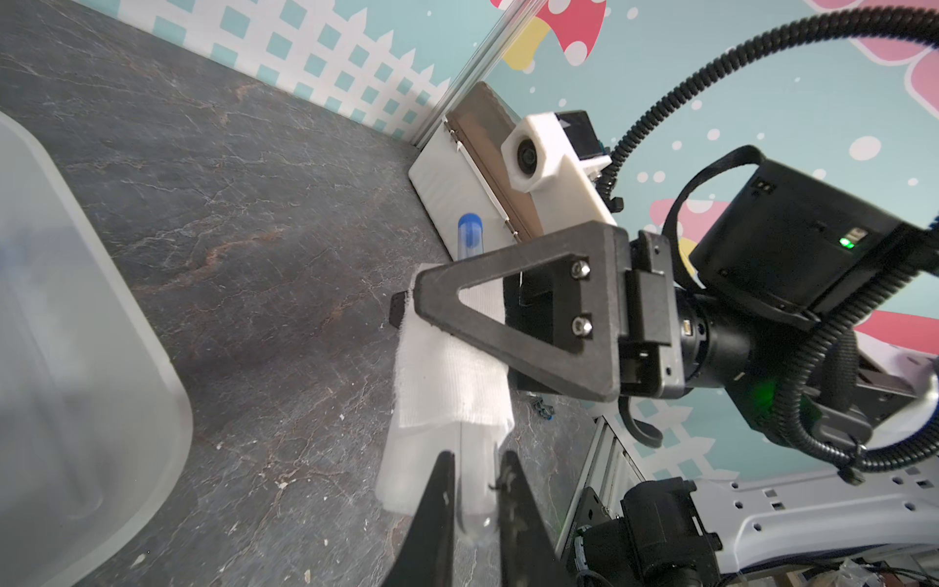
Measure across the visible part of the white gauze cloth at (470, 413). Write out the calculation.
Physical span ≈ 3.9 cm
Edges: (395, 402), (513, 420)
Span in pixels = √((513 − 395)² + (420 − 402)²) = 119 px
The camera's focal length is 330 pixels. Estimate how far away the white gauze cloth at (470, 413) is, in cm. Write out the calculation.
Depth = focal length × physical span / span in pixels = 330 × 3.9 / 119 = 10.8 cm
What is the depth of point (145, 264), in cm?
24.0
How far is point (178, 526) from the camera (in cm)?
18.0
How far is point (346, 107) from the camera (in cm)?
64.3
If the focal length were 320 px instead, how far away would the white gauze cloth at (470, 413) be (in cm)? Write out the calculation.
Depth = focal length × physical span / span in pixels = 320 × 3.9 / 119 = 10.5 cm
